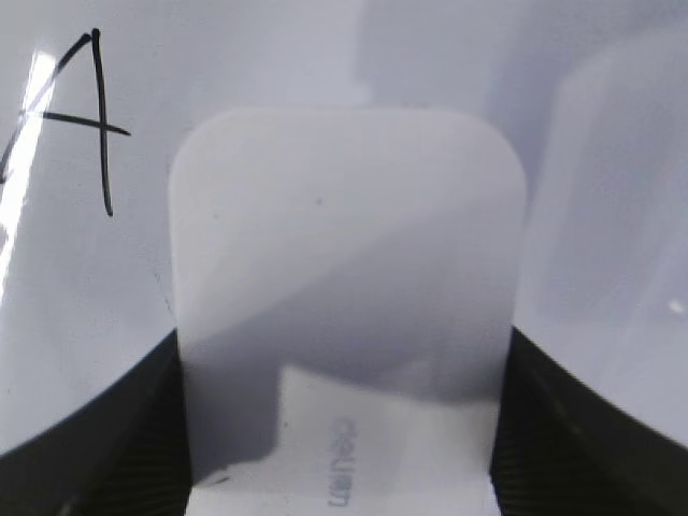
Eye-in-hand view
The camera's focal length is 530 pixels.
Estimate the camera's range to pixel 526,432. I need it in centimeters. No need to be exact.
9cm
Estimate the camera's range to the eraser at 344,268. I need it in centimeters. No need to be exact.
10cm
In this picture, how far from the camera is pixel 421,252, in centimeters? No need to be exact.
9cm
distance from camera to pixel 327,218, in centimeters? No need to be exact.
9cm
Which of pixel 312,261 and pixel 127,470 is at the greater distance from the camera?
pixel 312,261
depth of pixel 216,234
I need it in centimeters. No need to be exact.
9cm
